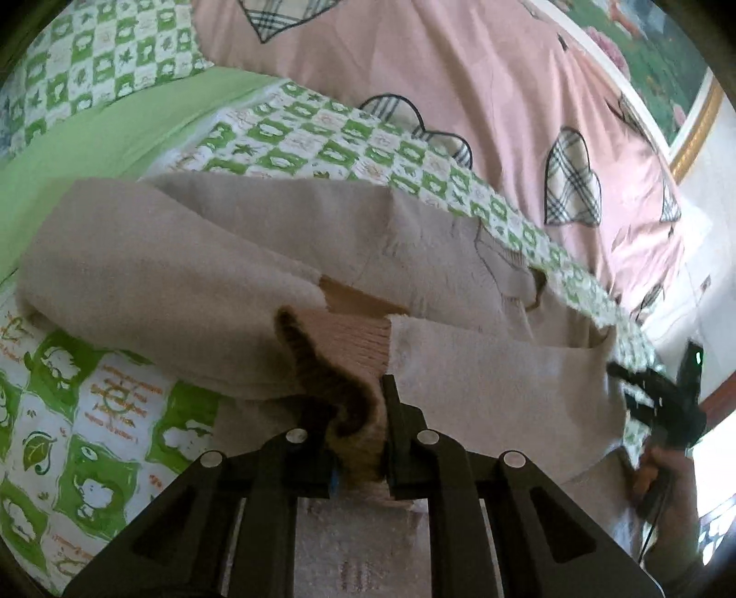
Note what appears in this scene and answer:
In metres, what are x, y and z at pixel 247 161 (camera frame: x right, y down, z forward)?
(-0.105, -0.135, 0.220)

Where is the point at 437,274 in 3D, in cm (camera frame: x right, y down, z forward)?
(6.4, -3.0, 23.6)

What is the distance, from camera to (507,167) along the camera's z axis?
1.288 feet

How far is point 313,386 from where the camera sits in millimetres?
100

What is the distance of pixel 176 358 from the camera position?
0.318 feet

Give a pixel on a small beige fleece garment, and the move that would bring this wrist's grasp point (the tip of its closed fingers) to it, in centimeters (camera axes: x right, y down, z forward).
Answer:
(193,281), offset (-7.1, -4.6, -2.6)

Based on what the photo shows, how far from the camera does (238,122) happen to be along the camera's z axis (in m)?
0.238

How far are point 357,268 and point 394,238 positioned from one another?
0.161 feet

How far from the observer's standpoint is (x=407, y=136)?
0.361 metres

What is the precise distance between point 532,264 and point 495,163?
0.589 ft

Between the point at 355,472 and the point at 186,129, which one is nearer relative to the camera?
the point at 355,472

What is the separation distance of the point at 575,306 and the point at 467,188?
10.02 inches

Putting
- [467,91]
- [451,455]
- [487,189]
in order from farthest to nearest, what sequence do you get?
[487,189] > [467,91] > [451,455]

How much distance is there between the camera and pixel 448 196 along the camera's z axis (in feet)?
1.120

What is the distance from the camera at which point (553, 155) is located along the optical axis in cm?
35.5

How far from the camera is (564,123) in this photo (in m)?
0.307

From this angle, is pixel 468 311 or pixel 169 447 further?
pixel 468 311

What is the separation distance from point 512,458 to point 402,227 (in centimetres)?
20.3

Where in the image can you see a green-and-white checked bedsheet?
(92, 442)
